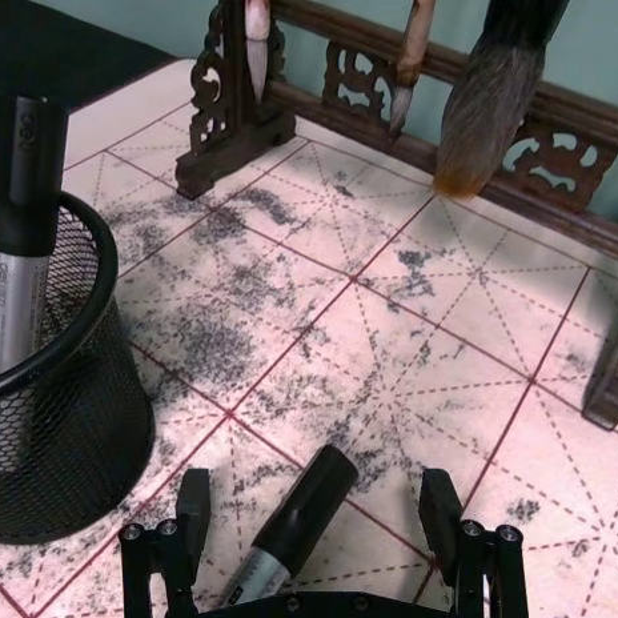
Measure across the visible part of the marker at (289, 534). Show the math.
Physical size: about 1.9 cm
Edge pixels: (267, 520), (312, 549)
Size in the image = sqrt((312 - 267)^2 + (549 - 520)^2) = 54 px
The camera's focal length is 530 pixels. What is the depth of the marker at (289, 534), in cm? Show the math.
Distance = focal length * physical size / size in the image = 530 * 1.9 / 54 = 18.6 cm
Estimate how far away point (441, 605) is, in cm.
18.3
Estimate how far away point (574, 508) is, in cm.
20.7
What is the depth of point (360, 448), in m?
0.220
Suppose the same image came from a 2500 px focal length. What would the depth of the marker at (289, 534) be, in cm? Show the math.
Distance = focal length * physical size / size in the image = 2500 * 1.9 / 54 = 88.0 cm
